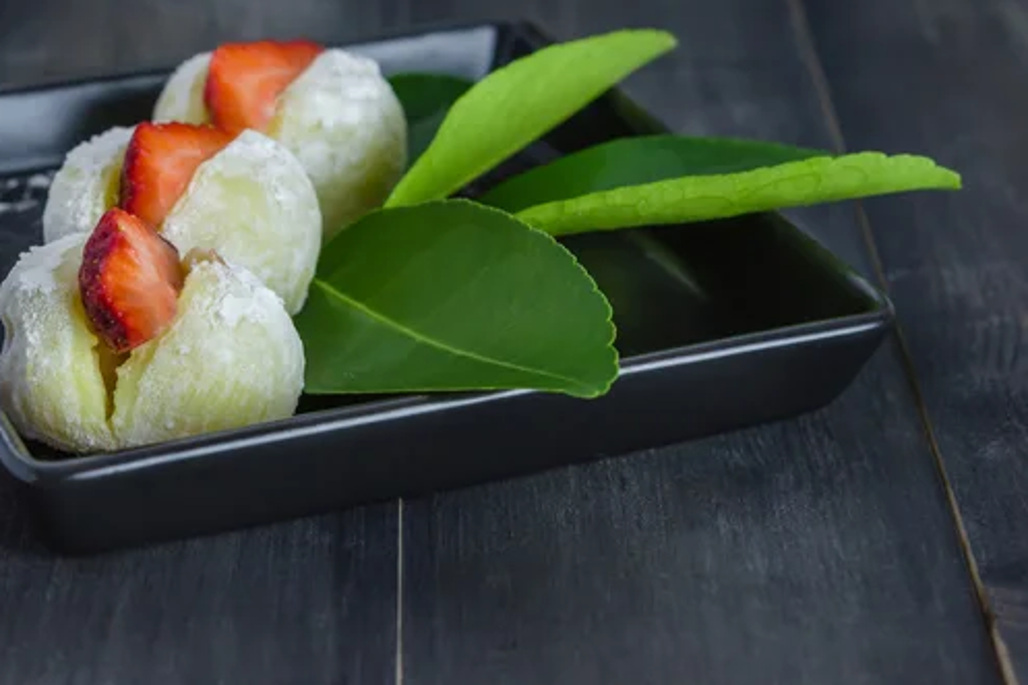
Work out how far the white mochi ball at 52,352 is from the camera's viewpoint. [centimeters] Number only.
45.1
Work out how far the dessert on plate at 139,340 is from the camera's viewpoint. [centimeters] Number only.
45.3
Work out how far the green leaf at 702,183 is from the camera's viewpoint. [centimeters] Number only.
48.5
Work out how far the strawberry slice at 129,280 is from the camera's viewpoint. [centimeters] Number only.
45.1
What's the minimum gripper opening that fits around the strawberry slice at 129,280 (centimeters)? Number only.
1.6
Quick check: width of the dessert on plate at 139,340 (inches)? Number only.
1.9
